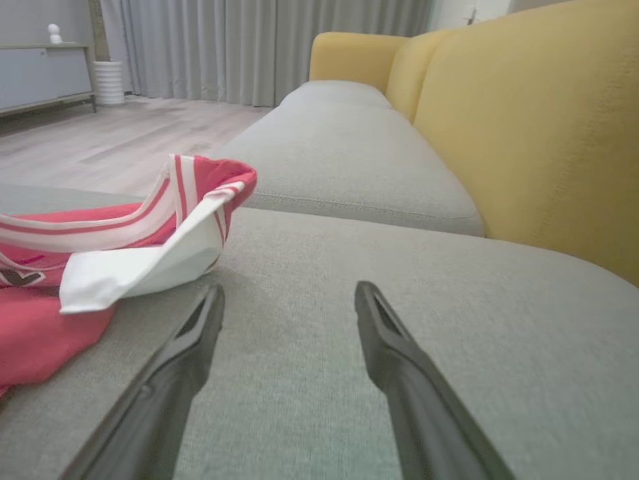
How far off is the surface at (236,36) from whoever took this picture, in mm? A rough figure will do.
3279 millimeters.
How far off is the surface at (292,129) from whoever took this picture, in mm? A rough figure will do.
870 millimeters.
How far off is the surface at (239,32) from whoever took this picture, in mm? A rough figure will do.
3261 millimeters.
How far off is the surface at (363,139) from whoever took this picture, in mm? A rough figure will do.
834 millimeters.
